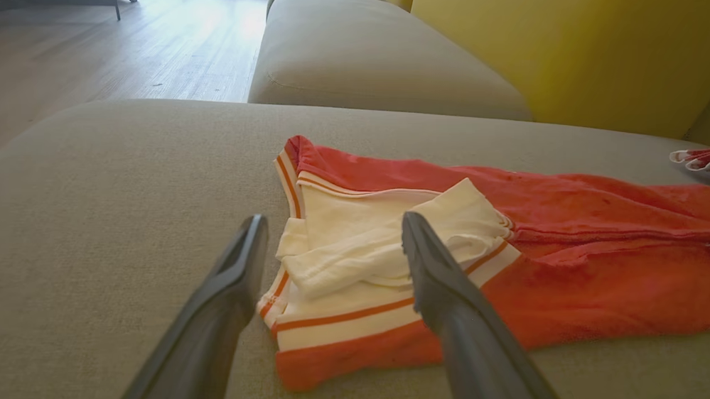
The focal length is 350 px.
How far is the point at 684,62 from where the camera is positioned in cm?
62.9

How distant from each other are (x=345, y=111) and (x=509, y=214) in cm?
24.0

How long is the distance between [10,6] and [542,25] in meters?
2.760

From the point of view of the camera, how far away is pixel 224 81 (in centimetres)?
136.8

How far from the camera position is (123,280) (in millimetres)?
204

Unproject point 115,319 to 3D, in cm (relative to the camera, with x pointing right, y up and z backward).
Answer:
(-13.3, -6.7, -18.6)

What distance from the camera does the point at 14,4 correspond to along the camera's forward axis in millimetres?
1767

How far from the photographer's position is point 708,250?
0.294 meters

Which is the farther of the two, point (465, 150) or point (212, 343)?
point (465, 150)

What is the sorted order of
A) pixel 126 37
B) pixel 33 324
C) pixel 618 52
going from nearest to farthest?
1. pixel 33 324
2. pixel 618 52
3. pixel 126 37

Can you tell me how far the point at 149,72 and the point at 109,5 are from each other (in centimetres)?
130.3

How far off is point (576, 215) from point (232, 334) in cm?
30.8

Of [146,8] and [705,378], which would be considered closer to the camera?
[705,378]

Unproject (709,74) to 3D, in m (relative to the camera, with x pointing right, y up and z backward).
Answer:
(0.672, 0.236, -0.645)

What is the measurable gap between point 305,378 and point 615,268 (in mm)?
235

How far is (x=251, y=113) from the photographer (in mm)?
402

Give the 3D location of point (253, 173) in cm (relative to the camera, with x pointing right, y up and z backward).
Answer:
(-9.0, 2.3, -29.9)

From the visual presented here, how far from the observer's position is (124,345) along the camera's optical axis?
17.8 cm

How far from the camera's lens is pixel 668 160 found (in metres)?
0.456

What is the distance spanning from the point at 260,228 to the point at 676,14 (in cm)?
83.2

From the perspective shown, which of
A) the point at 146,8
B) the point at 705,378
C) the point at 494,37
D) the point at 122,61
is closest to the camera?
the point at 705,378

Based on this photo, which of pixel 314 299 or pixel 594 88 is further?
pixel 594 88

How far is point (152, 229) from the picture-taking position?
0.775 feet
